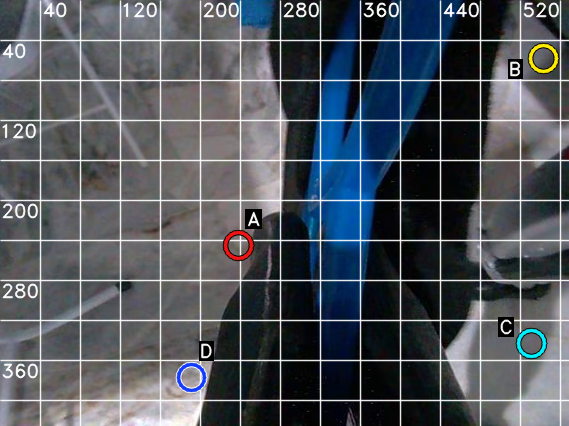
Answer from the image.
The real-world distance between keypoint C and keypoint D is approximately 0.675 metres.
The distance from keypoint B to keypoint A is 0.941 metres.
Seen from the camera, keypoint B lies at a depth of 0.940 metres.
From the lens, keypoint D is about 0.755 metres away.
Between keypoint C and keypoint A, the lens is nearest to keypoint C.
